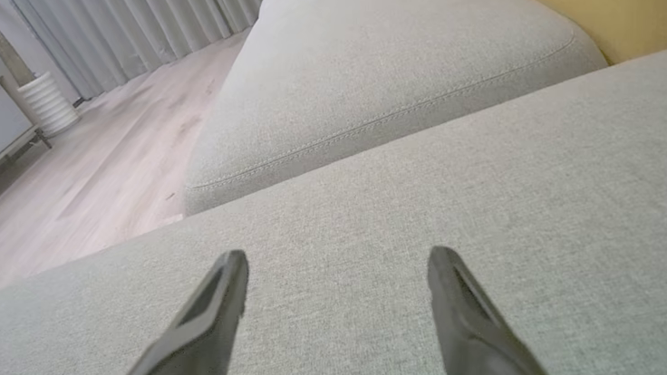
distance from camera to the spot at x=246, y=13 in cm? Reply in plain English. Measured from the camera, the spot at x=246, y=13 is 352 centimeters away.
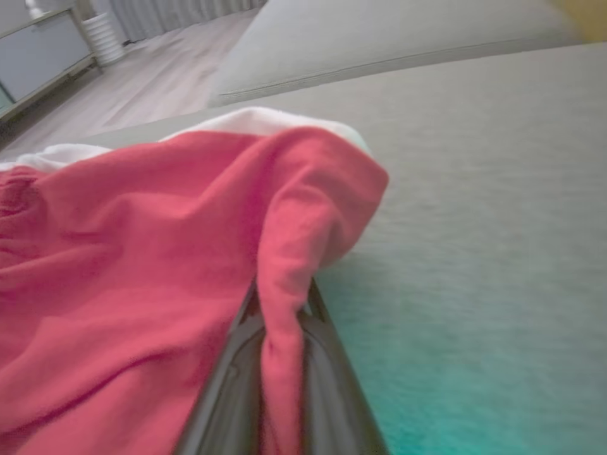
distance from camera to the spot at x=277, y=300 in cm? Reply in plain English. Measured from the camera, the spot at x=277, y=300 is 8 centimeters away.
